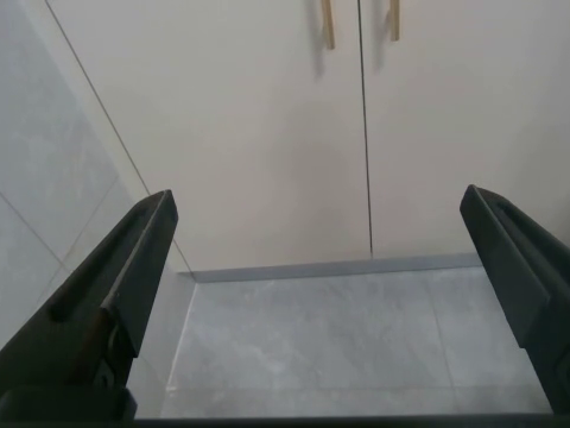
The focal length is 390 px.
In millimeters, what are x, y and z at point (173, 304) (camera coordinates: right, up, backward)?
(-247, -202, -845)

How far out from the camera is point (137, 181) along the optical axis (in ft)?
2.273

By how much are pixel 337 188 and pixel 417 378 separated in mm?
394

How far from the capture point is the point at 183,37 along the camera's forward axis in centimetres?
52.1

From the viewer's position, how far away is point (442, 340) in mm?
754

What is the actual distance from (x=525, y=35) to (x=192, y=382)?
0.836 m

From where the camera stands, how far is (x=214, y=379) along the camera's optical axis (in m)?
0.787

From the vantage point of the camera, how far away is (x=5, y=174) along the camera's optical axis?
463mm

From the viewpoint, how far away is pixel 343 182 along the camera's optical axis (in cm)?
67.4

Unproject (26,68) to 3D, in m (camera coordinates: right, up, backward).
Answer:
(-0.342, 0.192, -0.503)

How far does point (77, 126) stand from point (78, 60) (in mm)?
98

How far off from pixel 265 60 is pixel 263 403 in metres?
0.621

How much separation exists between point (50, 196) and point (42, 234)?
0.180 ft

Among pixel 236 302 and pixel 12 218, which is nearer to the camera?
pixel 12 218

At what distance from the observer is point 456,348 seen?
73.7cm

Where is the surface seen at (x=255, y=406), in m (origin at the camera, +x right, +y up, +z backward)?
(-0.058, -0.376, -0.737)

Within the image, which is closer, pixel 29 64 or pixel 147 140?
pixel 29 64

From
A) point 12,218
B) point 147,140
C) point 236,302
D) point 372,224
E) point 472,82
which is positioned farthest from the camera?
point 236,302

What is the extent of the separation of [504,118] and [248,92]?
391 mm

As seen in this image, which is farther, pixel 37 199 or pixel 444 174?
pixel 444 174

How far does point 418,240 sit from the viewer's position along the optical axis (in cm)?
76.3

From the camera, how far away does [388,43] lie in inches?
20.15

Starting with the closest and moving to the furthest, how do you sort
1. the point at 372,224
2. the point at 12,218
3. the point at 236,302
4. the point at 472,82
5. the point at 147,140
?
the point at 12,218 → the point at 472,82 → the point at 147,140 → the point at 372,224 → the point at 236,302
